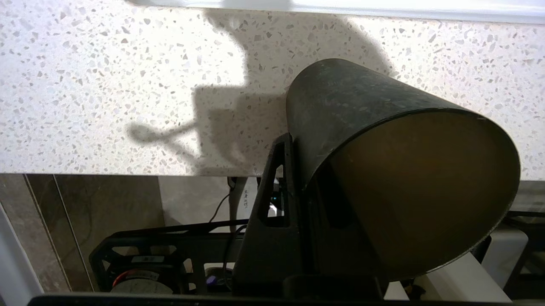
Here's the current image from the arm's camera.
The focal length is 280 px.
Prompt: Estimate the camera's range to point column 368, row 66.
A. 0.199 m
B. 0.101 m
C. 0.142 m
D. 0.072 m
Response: A. 0.199 m

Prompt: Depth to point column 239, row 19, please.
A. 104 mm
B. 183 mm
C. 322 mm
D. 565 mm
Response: B. 183 mm

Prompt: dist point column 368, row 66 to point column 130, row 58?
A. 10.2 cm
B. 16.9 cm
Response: B. 16.9 cm

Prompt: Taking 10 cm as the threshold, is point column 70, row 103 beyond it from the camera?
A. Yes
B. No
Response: A. Yes

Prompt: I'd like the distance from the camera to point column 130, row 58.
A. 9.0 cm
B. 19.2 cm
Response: B. 19.2 cm

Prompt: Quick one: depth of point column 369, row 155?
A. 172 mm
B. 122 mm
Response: A. 172 mm

